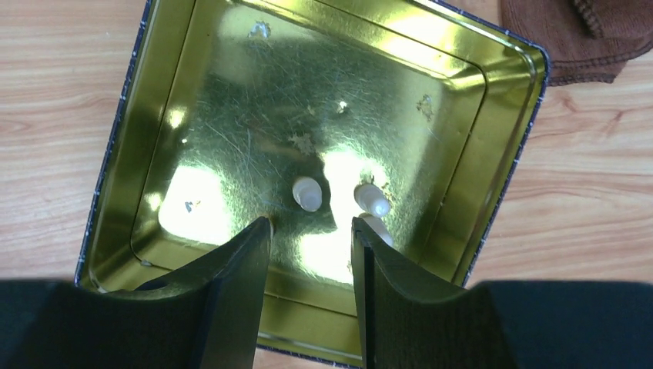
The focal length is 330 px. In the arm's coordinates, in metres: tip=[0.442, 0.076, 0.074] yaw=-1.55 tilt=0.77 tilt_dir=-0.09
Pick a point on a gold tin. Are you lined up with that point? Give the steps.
Gold tin: pixel (347, 92)
Where the gripper would land if lowered straight down: (306, 213)
Offset right in the image ≈ 0.023 m
Offset up in the image ≈ 0.066 m
Image right, in the arm's axes = (cos(yaw), sin(yaw)) = (cos(-1.55), sin(-1.55)) = (0.021, -1.000)
Image up, in the arm's axes = (-sin(yaw), cos(yaw)) = (1.000, 0.021)
Move = offset right × image right + offset up × image up = 0.023 × (0.021, -1.000) + 0.066 × (1.000, 0.021) = (0.066, -0.022) m
Target = tip + move = (0.442, 0.076) + (0.066, -0.022) = (0.508, 0.054) m
Length of the move = √(0.066² + (-0.022)²) = 0.070 m
Lined up (within 0.02 m)? 0.070 ≥ 0.02, so no
